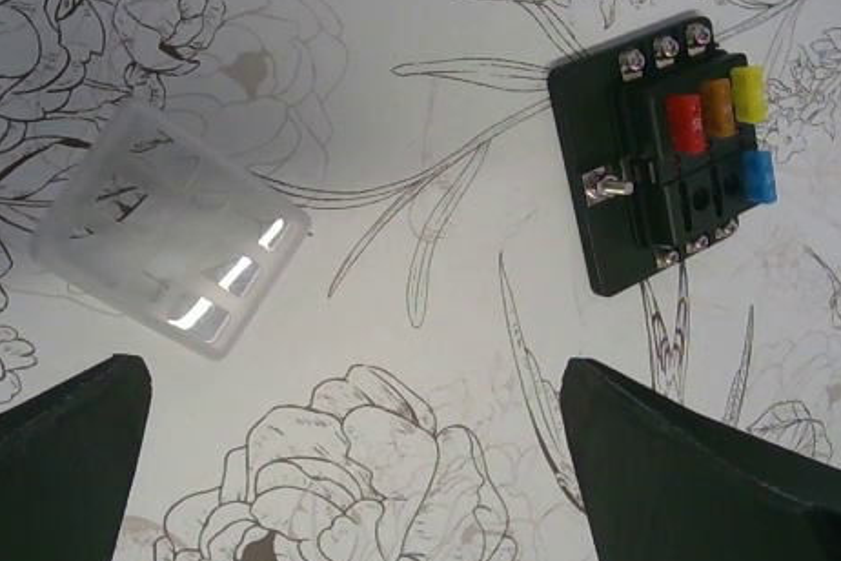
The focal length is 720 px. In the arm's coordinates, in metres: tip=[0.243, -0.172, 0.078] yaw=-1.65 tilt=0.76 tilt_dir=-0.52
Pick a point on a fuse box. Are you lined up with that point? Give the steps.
Fuse box: at (658, 110)
Where the gripper would land if it went straight down: (249, 299)
Gap right in the picture ≈ 0.135 m
Gap up in the picture ≈ 0.056 m
Picture right, in the arm's axes = (cos(yaw), sin(yaw)) = (cos(-1.65), sin(-1.65)) = (-0.079, -0.997)
Picture up, in the arm's axes = (-sin(yaw), cos(yaw)) = (0.997, -0.079)
Move = gap right × picture right + gap up × picture up = 0.135 × (-0.079, -0.997) + 0.056 × (0.997, -0.079) = (0.045, -0.139) m
Goal = tip + move = (0.243, -0.172) + (0.045, -0.139) = (0.288, -0.311) m
Distance to move = √(0.045² + (-0.139)²) = 0.146 m
Lined up (within 0.02 m)? 0.146 ≥ 0.02, so no
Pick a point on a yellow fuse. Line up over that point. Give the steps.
Yellow fuse: at (750, 101)
Where the gripper would land if it went straight down: (249, 299)
Gap right in the picture ≈ 0.168 m
Gap up in the picture ≈ 0.059 m
Picture right, in the arm's axes = (cos(yaw), sin(yaw)) = (cos(-1.65), sin(-1.65)) = (-0.079, -0.997)
Picture up, in the arm's axes = (-sin(yaw), cos(yaw)) = (0.997, -0.079)
Move = gap right × picture right + gap up × picture up = 0.168 × (-0.079, -0.997) + 0.059 × (0.997, -0.079) = (0.046, -0.172) m
Goal = tip + move = (0.243, -0.172) + (0.046, -0.172) = (0.289, -0.344) m
Distance to move = √(0.046² + (-0.172)²) = 0.178 m
Already lined up (within 0.02 m)? 0.178 ≥ 0.02, so no
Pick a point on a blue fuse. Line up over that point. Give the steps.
Blue fuse: at (758, 163)
Where the gripper would land if it went straight down: (249, 299)
Gap right in the picture ≈ 0.177 m
Gap up in the picture ≈ 0.038 m
Picture right, in the arm's axes = (cos(yaw), sin(yaw)) = (cos(-1.65), sin(-1.65)) = (-0.079, -0.997)
Picture up, in the arm's axes = (-sin(yaw), cos(yaw)) = (0.997, -0.079)
Move = gap right × picture right + gap up × picture up = 0.177 × (-0.079, -0.997) + 0.038 × (0.997, -0.079) = (0.024, -0.179) m
Goal = tip + move = (0.243, -0.172) + (0.024, -0.179) = (0.267, -0.351) m
Distance to move = √(0.024² + (-0.179)²) = 0.181 m
Already lined up (within 0.02 m)? 0.181 ≥ 0.02, so no
